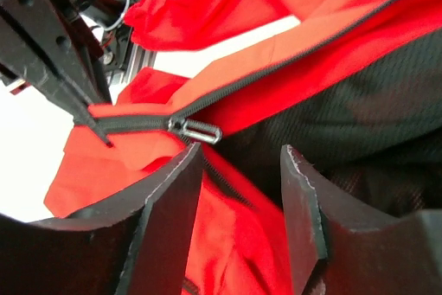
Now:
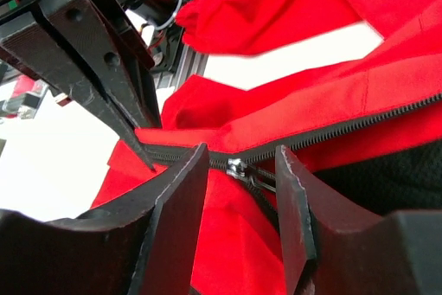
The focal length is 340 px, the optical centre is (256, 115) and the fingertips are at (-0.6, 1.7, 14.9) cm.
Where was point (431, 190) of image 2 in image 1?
[332, 125]
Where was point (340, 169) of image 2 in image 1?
[267, 120]
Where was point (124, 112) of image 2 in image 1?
[78, 91]
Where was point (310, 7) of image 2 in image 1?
[245, 4]
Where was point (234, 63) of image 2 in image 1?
[181, 56]
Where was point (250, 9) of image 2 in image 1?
[192, 7]
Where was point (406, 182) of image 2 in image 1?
[315, 121]
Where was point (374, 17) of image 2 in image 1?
[297, 9]
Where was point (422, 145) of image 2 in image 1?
[322, 92]
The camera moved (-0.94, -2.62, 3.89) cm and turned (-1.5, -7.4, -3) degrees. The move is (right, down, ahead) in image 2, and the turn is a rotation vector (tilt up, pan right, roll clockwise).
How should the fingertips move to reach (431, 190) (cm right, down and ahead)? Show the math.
Match in image 1: (332, 125)
Lens distortion: small
With the camera's turn undone = (332, 125) rotated by (1.5, 7.4, 3) degrees = (379, 122)
Shift in y = 122 - 190 = -68 px
Pixels from centre = 122 - 115 = 7 px
Depth = (focal length * move down - pixels from centre * move ahead) / shift = (340 * (-2.62) - 7 * 3.89) / (-68) = (-890.8 - 27.23) / (-68) = -918.03 / (-68) = 13.5 cm
Right of the camera = (x - centre x) * depth / focal length = (431 - 256) * 13.5 / 340 = 6.9 cm
Down from the camera = (y - centre y) * depth / focal length = (190 - 115) * 13.5 / 340 = 3.0 cm
From the fingertips = (right, down, depth) - fingertips = (6.9, 3.0, 13.5) - (-0.6, 1.7, 14.9) = (7.5, 1.3, -1.4) cm
Is that point where the fingertips would close? no
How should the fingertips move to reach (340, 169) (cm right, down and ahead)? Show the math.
Match in image 1: (267, 120)
Lens distortion: small
With the camera's turn undone = (267, 120) rotated by (1.5, 7.4, 3) degrees = (311, 113)
Shift in y = 113 - 169 = -56 px
Pixels from centre = 113 - 115 = -2 px
Depth = (focal length * move down - pixels from centre * move ahead) / shift = (340 * (-2.62) - (-2) * 3.89) / (-56) = (-890.8 - (-7.78)) / (-56) = -883.02 / (-56) = 15.8 cm
Right of the camera = (x - centre x) * depth / focal length = (340 - 256) * 15.8 / 340 = 3.9 cm
Down from the camera = (y - centre y) * depth / focal length = (169 - 115) * 15.8 / 340 = 2.5 cm
From the fingertips = (right, down, depth) - fingertips = (3.9, 2.5, 15.8) - (-0.6, 1.7, 14.9) = (4.5, 0.8, 0.9) cm
Is that point where the fingertips would close? maybe
